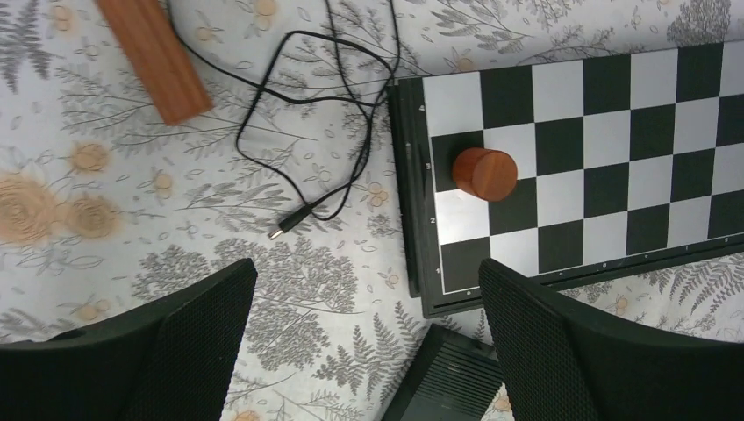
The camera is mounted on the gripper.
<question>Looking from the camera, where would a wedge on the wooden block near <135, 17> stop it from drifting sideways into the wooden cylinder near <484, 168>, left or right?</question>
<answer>right</answer>
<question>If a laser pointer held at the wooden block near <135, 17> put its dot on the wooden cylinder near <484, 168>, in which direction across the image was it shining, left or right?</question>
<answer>right</answer>
